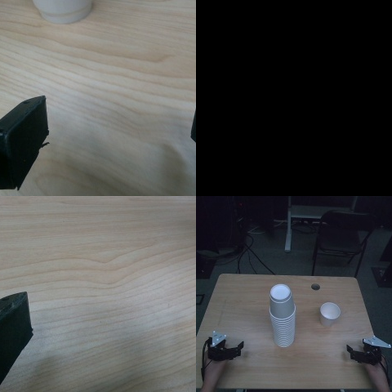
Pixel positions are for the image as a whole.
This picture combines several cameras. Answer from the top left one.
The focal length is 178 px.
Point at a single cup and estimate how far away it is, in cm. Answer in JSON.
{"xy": [61, 9], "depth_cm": 17.7}
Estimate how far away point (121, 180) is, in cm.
10.3
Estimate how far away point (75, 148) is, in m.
0.114
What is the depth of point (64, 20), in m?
0.187
